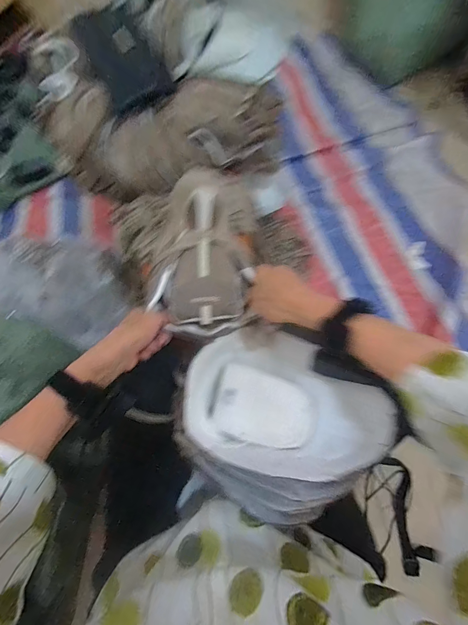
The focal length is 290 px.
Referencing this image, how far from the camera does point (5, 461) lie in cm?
25.5

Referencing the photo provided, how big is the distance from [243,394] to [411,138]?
1103 millimetres

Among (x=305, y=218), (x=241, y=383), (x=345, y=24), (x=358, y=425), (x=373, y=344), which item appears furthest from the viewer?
(x=345, y=24)

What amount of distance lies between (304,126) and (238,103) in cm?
67.5

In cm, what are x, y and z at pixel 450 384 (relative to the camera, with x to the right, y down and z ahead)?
(16.1, 5.3, 21.7)

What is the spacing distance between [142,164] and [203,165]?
0.381ft

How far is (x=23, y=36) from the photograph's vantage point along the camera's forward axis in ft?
4.064

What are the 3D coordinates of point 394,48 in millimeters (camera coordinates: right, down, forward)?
(577, -947, 1052)

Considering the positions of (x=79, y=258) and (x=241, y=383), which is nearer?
(x=241, y=383)

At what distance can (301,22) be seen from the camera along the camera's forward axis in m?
1.109

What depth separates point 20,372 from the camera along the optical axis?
47.6 centimetres

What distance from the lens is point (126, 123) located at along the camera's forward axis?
0.538 meters

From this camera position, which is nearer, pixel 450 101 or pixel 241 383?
pixel 241 383

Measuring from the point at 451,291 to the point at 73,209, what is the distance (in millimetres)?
1204

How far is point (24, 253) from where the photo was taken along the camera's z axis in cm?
82.6

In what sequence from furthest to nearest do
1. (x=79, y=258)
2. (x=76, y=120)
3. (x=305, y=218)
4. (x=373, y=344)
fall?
(x=305, y=218), (x=79, y=258), (x=76, y=120), (x=373, y=344)

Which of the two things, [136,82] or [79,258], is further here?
[79,258]

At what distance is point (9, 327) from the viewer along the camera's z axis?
1.543 ft

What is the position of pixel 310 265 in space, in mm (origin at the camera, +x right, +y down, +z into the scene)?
(234, -143, 895)

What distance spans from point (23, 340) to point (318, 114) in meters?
1.182

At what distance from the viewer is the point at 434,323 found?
2.731 ft

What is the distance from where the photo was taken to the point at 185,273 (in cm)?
39.1

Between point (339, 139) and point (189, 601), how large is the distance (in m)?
1.248
